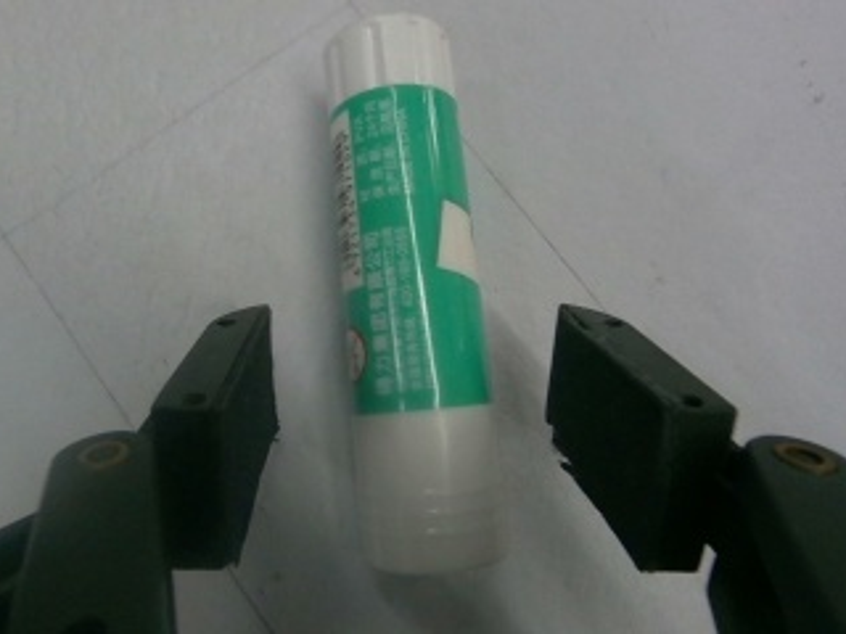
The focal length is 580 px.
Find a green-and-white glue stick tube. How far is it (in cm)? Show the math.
Location: (426, 445)
Endpoints: (348, 301), (477, 287)
Apparent span = sqrt((477 - 348)**2 + (301 - 287)**2) = 130 px
True span ~ 2.3 cm
Depth = focal length * true span / apparent span = 580 * 2.3 / 130 = 10.3 cm
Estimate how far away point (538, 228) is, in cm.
12.5
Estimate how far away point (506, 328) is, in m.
0.12
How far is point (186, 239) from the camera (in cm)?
12.4
